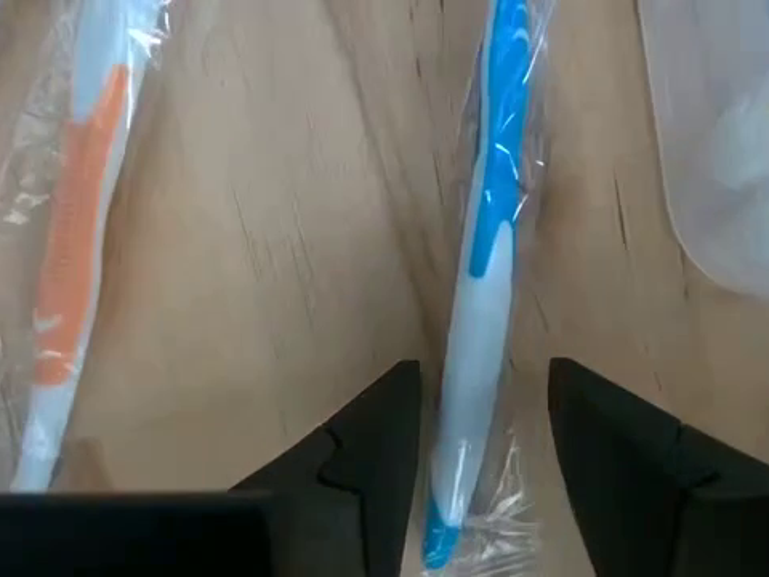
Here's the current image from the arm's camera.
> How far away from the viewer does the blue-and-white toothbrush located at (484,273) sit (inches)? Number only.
4.0
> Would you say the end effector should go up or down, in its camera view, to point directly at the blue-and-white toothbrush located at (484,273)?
up
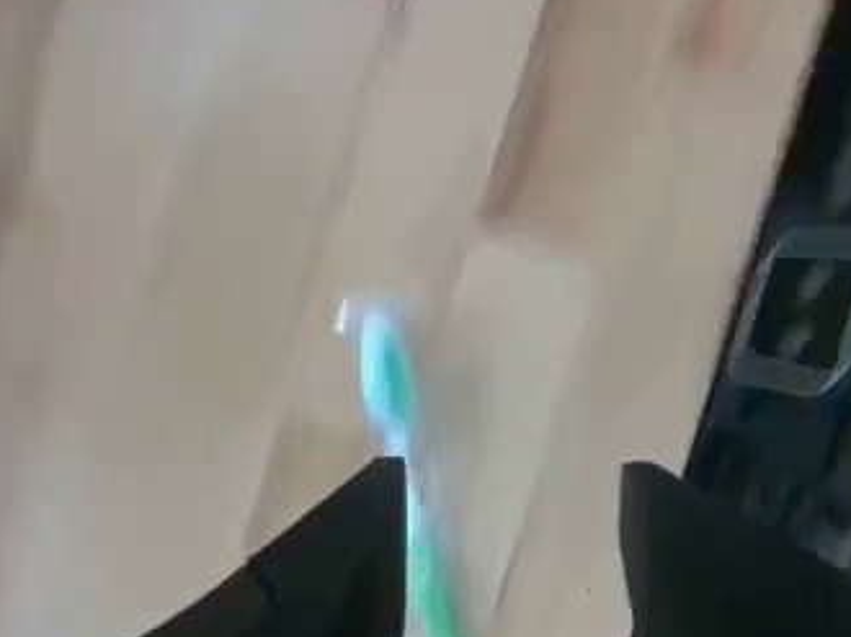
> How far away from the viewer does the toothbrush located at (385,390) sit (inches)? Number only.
10.0
